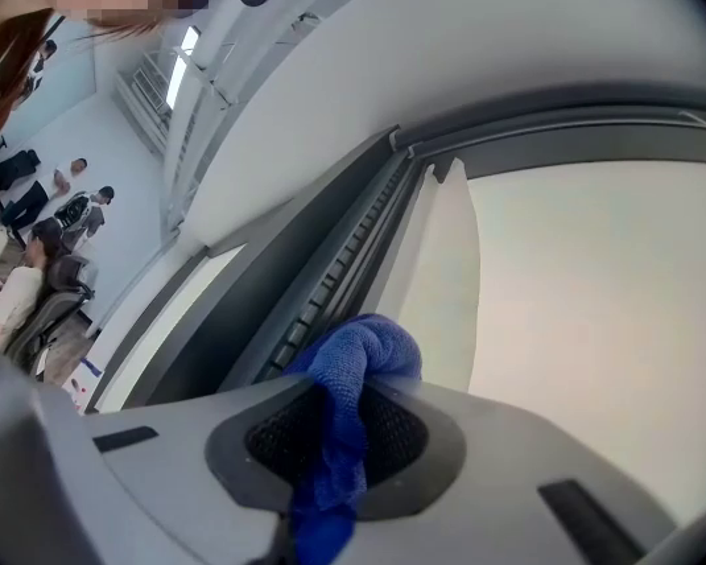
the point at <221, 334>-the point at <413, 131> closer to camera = the point at <221, 334>
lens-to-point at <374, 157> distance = 9 in
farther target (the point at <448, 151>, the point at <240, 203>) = the point at <240, 203>
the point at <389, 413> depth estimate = 3 in
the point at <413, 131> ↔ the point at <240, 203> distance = 31 in
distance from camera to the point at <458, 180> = 10 in
